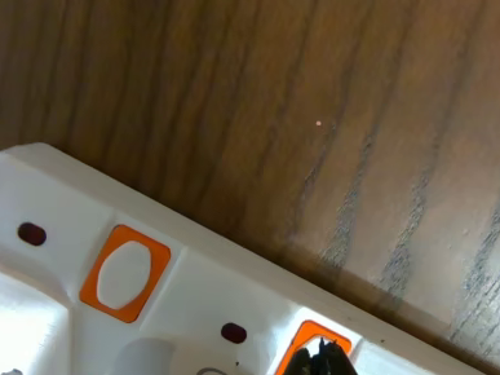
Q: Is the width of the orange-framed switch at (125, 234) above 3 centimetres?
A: No.
